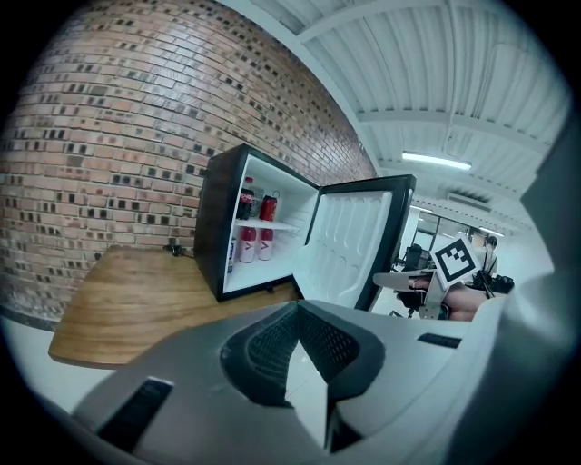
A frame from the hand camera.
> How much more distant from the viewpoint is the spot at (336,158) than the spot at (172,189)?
978 millimetres more distance.
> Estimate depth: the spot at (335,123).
Roughly 1365 millimetres from the viewpoint.
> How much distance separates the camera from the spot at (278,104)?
Around 850 millimetres.
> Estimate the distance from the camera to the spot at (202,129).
597 millimetres, roughly.
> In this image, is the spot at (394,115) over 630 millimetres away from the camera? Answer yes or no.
yes
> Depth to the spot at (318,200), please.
Roughly 625 millimetres from the viewpoint.
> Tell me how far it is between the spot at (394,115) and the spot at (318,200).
About 2176 millimetres apart.
